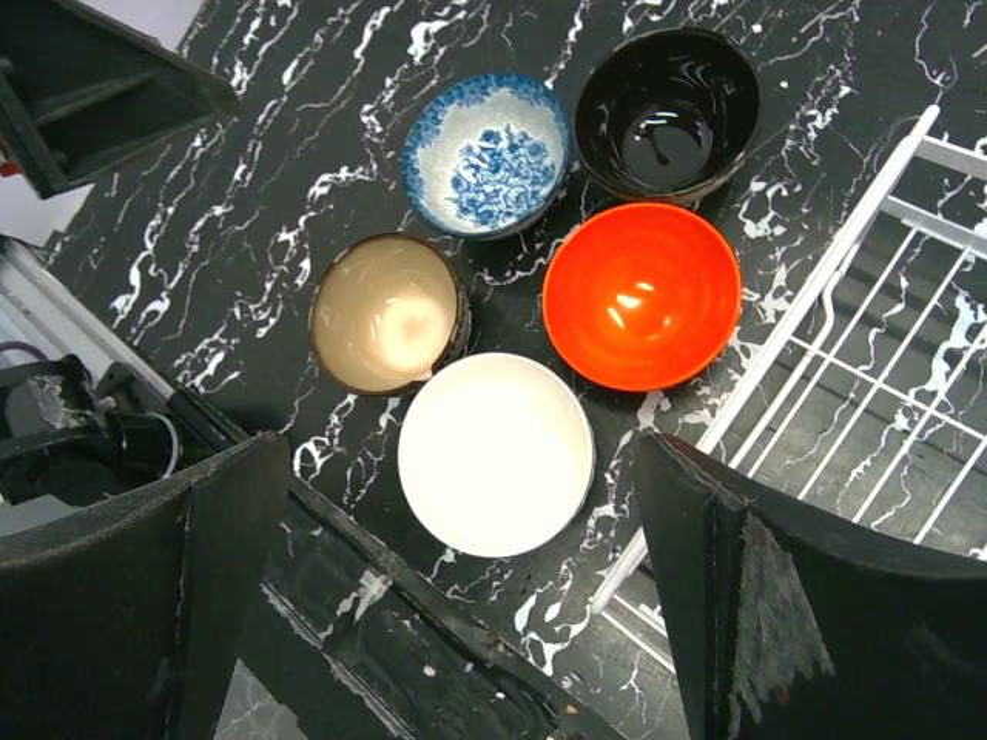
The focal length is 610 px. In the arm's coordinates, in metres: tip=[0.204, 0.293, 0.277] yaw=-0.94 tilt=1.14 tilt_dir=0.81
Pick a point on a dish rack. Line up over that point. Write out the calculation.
Dish rack: at (922, 412)
Going straight down, the gripper lands at: (615, 489)
Gap right in the image: about 0.176 m
Gap up in the image: about 0.040 m
Image right, in the arm's axes = (cos(yaw), sin(yaw)) = (cos(-0.94), sin(-0.94)) = (0.590, -0.808)
Image up, in the arm's axes = (-sin(yaw), cos(yaw)) = (0.808, 0.590)
Move = gap right * image right + gap up * image up = 0.176 * (0.590, -0.808) + 0.040 * (0.808, 0.590) = (0.136, -0.119) m
Target = tip + move = (0.204, 0.293) + (0.136, -0.119) = (0.340, 0.174) m
Length of the move = sqrt(0.136^2 + (-0.119)^2) = 0.181 m
Lined up already (within 0.02 m)? 0.181 >= 0.02, so no
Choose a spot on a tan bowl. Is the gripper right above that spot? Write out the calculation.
Tan bowl: at (389, 322)
Going straight down, the gripper lands at: (615, 489)
Gap right in the image: about -0.157 m
Gap up in the image: about 0.124 m
Image right, in the arm's axes = (cos(yaw), sin(yaw)) = (cos(-0.94), sin(-0.94)) = (0.590, -0.808)
Image up, in the arm's axes = (-sin(yaw), cos(yaw)) = (0.808, 0.590)
Move = gap right * image right + gap up * image up = -0.157 * (0.590, -0.808) + 0.124 * (0.808, 0.590) = (0.008, 0.200) m
Target = tip + move = (0.204, 0.293) + (0.008, 0.200) = (0.212, 0.493) m
Length of the move = sqrt(0.008^2 + 0.200^2) = 0.200 m
Lined up (within 0.02 m)? 0.200 >= 0.02, so no
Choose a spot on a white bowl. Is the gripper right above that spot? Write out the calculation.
White bowl: at (495, 446)
Going straight down, the gripper lands at: (615, 489)
Gap right in the image: about -0.075 m
Gap up in the image: about 0.029 m
Image right, in the arm's axes = (cos(yaw), sin(yaw)) = (cos(-0.94), sin(-0.94)) = (0.590, -0.808)
Image up, in the arm's axes = (-sin(yaw), cos(yaw)) = (0.808, 0.590)
Move = gap right * image right + gap up * image up = -0.075 * (0.590, -0.808) + 0.029 * (0.808, 0.590) = (-0.021, 0.078) m
Target = tip + move = (0.204, 0.293) + (-0.021, 0.078) = (0.183, 0.371) m
Length of the move = sqrt((-0.021)^2 + 0.078^2) = 0.081 m
Lined up (within 0.02 m)? 0.081 >= 0.02, so no
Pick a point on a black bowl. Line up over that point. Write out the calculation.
Black bowl: at (670, 108)
Going straight down, the gripper lands at: (615, 489)
Gap right in the image: about 0.052 m
Gap up in the image: about 0.248 m
Image right, in the arm's axes = (cos(yaw), sin(yaw)) = (cos(-0.94), sin(-0.94)) = (0.590, -0.808)
Image up, in the arm's axes = (-sin(yaw), cos(yaw)) = (0.808, 0.590)
Move = gap right * image right + gap up * image up = 0.052 * (0.590, -0.808) + 0.248 * (0.808, 0.590) = (0.231, 0.104) m
Target = tip + move = (0.204, 0.293) + (0.231, 0.104) = (0.435, 0.397) m
Length of the move = sqrt(0.231^2 + 0.104^2) = 0.253 m
Lined up already (within 0.02 m)? 0.253 >= 0.02, so no
